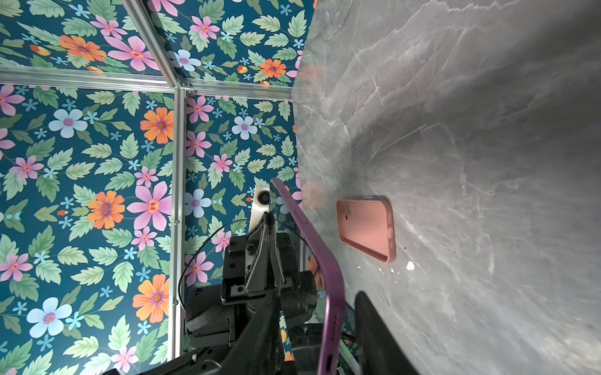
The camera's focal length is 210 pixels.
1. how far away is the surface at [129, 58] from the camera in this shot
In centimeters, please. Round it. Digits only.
61
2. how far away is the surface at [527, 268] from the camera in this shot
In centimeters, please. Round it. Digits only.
13
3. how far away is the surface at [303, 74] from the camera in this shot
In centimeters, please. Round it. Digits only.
61
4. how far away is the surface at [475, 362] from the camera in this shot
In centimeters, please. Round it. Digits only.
17
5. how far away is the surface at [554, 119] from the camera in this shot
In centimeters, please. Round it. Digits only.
12
